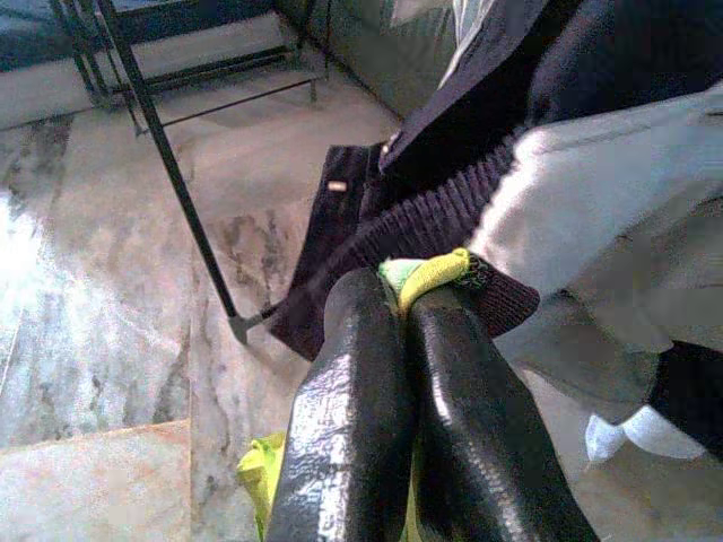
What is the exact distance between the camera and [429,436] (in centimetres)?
6.0

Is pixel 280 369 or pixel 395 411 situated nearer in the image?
pixel 395 411

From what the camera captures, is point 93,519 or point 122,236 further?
point 122,236

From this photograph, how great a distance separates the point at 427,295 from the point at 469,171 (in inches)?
2.47

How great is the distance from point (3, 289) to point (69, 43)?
56.4 cm

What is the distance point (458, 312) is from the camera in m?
0.074

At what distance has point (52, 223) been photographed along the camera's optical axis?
3.092ft

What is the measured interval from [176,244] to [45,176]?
36.0 centimetres

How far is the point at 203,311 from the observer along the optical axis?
2.821 feet

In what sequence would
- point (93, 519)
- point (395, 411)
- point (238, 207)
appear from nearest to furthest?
1. point (395, 411)
2. point (93, 519)
3. point (238, 207)

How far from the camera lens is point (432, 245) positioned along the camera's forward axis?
0.433 ft

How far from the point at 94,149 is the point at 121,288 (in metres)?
0.416

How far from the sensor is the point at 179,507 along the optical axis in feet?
2.178

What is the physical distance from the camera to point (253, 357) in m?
0.816

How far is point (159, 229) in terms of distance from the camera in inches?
37.78

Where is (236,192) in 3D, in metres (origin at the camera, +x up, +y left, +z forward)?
(0.171, 0.296, 1.044)

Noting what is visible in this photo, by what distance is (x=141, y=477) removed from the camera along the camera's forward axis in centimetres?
68.4

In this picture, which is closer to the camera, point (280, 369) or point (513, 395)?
point (513, 395)

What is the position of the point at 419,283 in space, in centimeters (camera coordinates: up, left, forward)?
(-0.3, -1.0, 8.4)

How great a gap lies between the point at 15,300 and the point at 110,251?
0.179m

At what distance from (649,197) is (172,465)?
762 millimetres

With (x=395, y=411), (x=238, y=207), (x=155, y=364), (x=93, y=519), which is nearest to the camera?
(x=395, y=411)

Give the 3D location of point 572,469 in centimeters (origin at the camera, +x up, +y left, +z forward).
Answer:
(-33.3, -33.9, 75.4)
